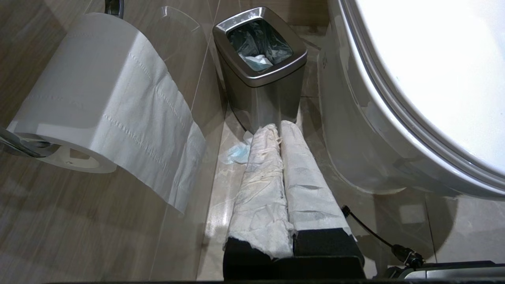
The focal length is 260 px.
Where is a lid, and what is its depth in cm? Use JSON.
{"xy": [255, 78], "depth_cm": 57.9}
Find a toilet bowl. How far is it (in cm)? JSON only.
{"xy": [411, 60], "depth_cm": 35.4}
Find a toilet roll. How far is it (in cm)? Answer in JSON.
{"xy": [104, 107], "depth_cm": 17.1}
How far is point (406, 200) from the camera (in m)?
0.685
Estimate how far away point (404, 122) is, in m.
0.344
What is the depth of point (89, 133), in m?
0.161
